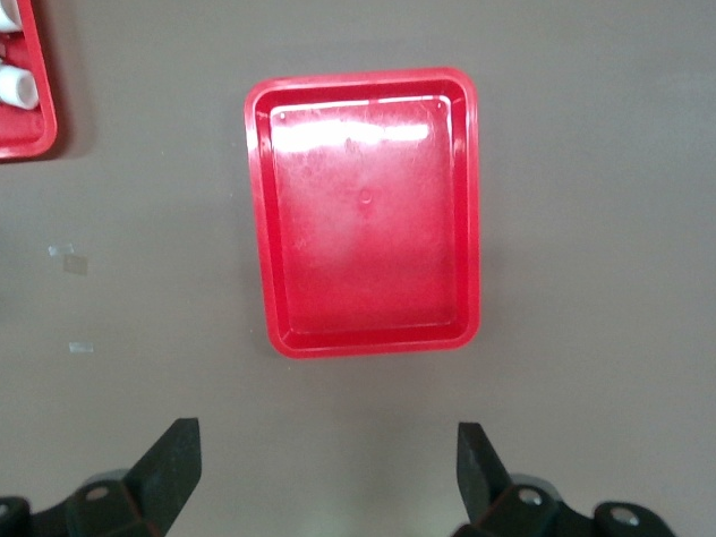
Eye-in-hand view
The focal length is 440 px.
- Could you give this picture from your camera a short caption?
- Empty red tray on a grey surface
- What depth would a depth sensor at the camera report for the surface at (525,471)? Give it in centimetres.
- 61.6 centimeters
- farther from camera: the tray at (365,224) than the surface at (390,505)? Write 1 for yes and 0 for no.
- 0
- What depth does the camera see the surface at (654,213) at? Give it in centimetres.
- 54.2 centimeters
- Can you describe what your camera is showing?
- An empty red tray sits on a plain grey surface between and beyond two black gripper fingers, with part of another red container holding white cylindrical objects at the top left.
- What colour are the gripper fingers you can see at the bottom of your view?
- Black
